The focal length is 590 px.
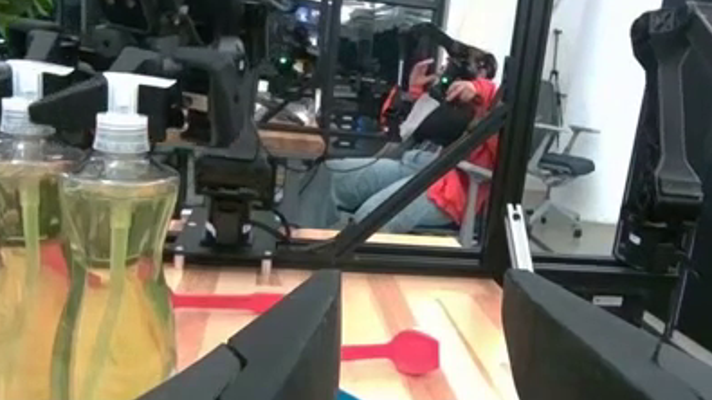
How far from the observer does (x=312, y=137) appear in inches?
82.14

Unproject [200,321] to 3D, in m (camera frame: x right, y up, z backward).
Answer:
(-0.153, -0.120, -0.583)

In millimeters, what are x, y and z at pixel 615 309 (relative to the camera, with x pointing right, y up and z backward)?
(367, -154, -813)

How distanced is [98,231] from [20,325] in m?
0.081

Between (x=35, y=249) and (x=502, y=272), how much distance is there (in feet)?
1.932

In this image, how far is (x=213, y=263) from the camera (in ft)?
2.412

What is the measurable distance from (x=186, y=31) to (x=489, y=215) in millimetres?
484

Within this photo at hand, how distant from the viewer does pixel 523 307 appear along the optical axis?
9.4 cm

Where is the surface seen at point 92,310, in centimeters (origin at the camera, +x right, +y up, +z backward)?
(-14.7, -6.2, -32.9)

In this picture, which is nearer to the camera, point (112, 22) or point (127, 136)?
point (127, 136)

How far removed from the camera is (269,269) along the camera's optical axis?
2.380 ft

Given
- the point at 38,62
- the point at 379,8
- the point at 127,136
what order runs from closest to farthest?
the point at 127,136
the point at 38,62
the point at 379,8

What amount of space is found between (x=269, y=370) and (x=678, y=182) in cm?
82.1

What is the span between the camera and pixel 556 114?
4477mm

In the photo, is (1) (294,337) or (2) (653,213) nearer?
(1) (294,337)

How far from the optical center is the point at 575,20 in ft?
14.183

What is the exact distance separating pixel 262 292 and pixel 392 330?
0.160 meters

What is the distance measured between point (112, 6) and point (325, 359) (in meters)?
0.387

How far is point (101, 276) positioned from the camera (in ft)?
1.071

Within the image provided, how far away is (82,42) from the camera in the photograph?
1.275 ft

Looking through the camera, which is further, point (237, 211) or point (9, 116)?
point (237, 211)

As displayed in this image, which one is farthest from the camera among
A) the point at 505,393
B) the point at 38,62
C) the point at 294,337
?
the point at 505,393

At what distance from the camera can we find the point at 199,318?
59.1 cm
